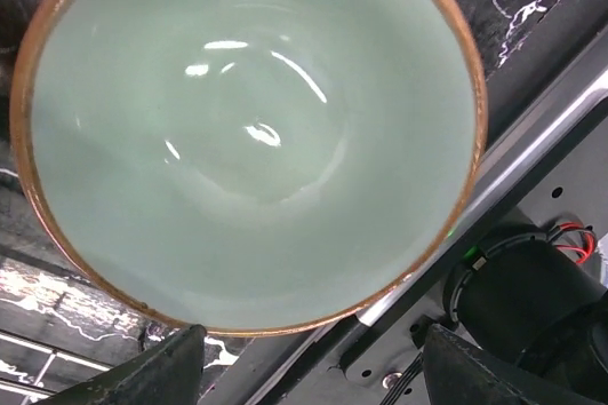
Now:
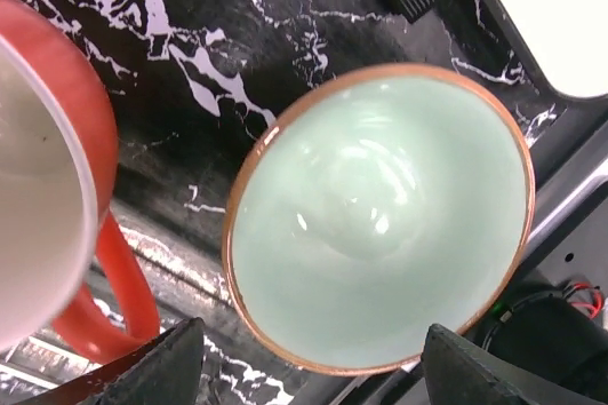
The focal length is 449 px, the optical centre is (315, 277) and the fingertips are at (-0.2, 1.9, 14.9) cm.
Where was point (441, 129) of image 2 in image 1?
[363, 18]
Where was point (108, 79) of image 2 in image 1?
out of view
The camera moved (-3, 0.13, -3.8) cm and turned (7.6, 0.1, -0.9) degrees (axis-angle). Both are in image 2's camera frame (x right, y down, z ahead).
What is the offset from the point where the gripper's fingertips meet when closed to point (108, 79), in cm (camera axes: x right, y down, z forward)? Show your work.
In image 1: out of view, so can't triangulate
Depth by eye ≈ 17.0 cm
Right of the camera ≈ -8.0 cm
Down from the camera ≈ -7.6 cm
Offset = (right, down, depth) − fingertips = (-8.0, -7.6, 17.0) − (-0.2, 1.9, 14.9) = (-7.8, -9.5, 2.1) cm
Between the fingers? no
